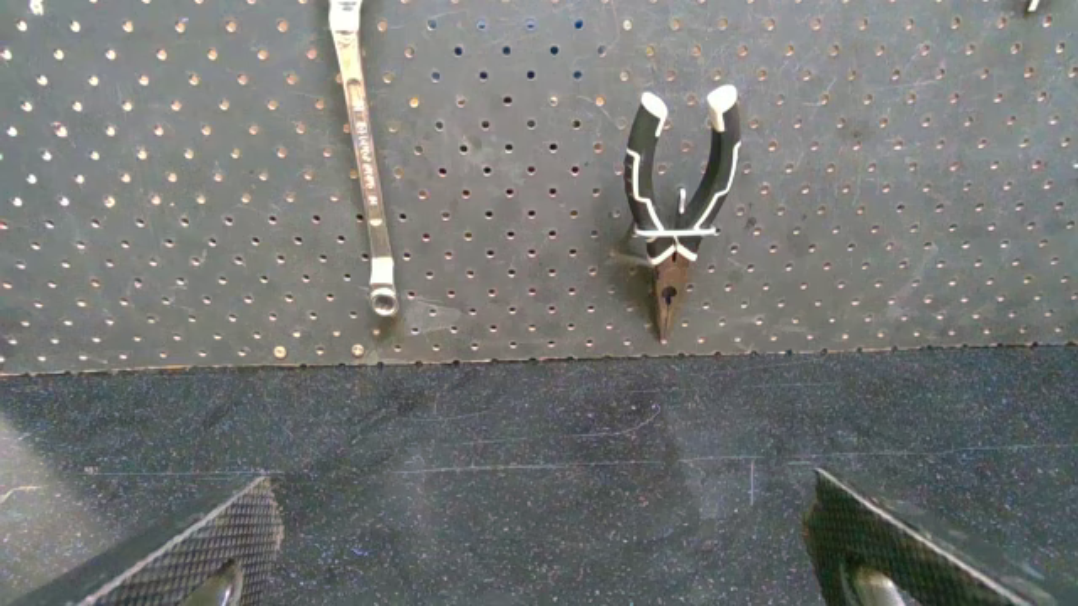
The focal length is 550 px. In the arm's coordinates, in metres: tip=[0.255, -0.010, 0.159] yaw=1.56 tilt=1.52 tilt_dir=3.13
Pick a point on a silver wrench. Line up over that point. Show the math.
Silver wrench: pixel (364, 152)
Going straight down, the gripper lands: below the picture
Error right in the picture ≈ -0.102 m
Error up in the picture ≈ 0.226 m
Picture right, in the arm's axes = (cos(yaw), sin(yaw)) = (cos(1.56), sin(1.56)) = (0.011, 1.000)
Picture up, in the arm's axes = (-sin(yaw), cos(yaw)) = (-1.000, 0.011)
Move = error right × picture right + error up × picture up = -0.102 × (0.011, 1.000) + 0.226 × (-1.000, 0.011) = (-0.227, -0.100) m
Target = tip + move = (0.255, -0.010) + (-0.227, -0.100) = (0.028, -0.110) m
Distance to move = √((-0.227)² + (-0.100)²) = 0.248 m
Already lined up (within 0.02 m)? 0.248 ≥ 0.02, so no
